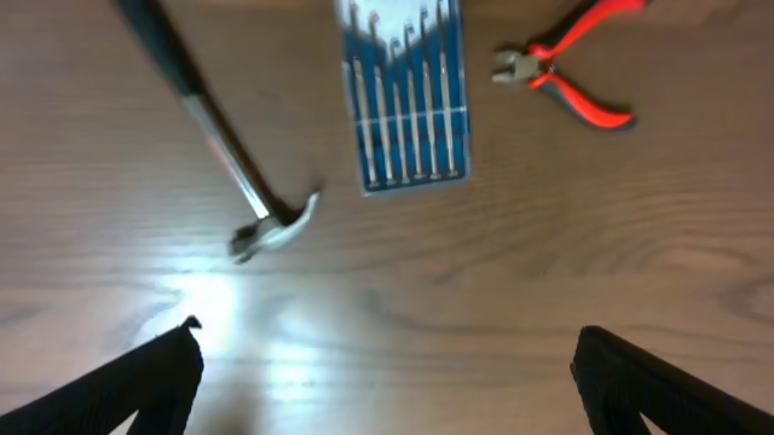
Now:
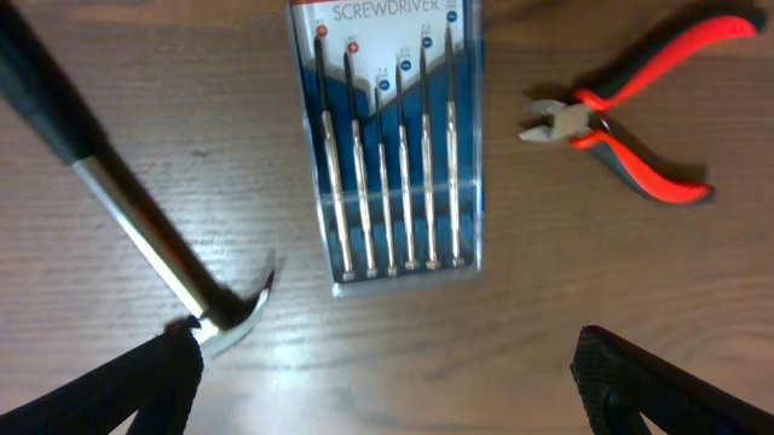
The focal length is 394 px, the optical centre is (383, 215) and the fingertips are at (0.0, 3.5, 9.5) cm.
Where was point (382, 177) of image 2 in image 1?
[396, 107]
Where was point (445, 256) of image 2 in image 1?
[444, 170]
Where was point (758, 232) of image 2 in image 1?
[676, 155]
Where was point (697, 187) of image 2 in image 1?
[622, 115]
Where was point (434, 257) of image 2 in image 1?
[436, 171]
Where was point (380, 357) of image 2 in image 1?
[398, 260]
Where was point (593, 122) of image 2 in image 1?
[542, 66]
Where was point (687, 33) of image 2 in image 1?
[600, 3]
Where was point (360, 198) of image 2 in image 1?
[381, 123]
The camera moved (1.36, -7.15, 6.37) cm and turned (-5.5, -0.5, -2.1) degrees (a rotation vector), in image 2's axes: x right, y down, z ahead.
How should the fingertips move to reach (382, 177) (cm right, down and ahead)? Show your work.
Match in image 1: (396, 107)
Lens distortion: small
With the camera's turn undone = (396, 107) rotated by (5.5, 0.5, 2.1) degrees = (405, 66)
Parallax in y = 66 - 177 = -111 px
Pixels from centre = 66 - 215 = -149 px
Depth = (focal length × move down - pixels from centre × move ahead) / parallax = (394 × (-7.15) - (-149) × 6.37) / (-111) = (-2817.1 - (-949.13)) / (-111) = -1867.97 / (-111) = 16.8 cm
Right of the camera = (x - centre x) × depth / focal length = (382 - 383) × 16.8 / 394 = 0.0 cm
Down from the camera = (y - centre y) × depth / focal length = (177 - 215) × 16.8 / 394 = -1.6 cm
From the fingertips = (right, down, depth) - fingertips = (0.0, -1.6, 16.8) - (0.0, 3.5, 9.5) = (0.0, -5.1, 7.3) cm
Between the fingers? no
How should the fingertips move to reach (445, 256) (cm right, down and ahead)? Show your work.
Match in image 1: (444, 170)
Lens distortion: small
With the camera's turn undone = (444, 170) rotated by (5.5, 0.5, 2.1) degrees = (451, 133)
Parallax in y = 133 - 256 = -123 px
Pixels from centre = 133 - 215 = -82 px
Depth = (focal length × move down - pixels from centre × move ahead) / parallax = (394 × (-7.15) - (-82) × 6.37) / (-123) = (-2817.1 - (-522.34)) / (-123) = -2294.76 / (-123) = 18.7 cm
Right of the camera = (x - centre x) × depth / focal length = (445 - 383) × 18.7 / 394 = 2.9 cm
Down from the camera = (y - centre y) × depth / focal length = (256 - 215) × 18.7 / 394 = 1.9 cm
From the fingertips = (right, down, depth) - fingertips = (2.9, 1.9, 18.7) - (0.0, 3.5, 9.5) = (2.9, -1.6, 9.2) cm
Between the fingers? no
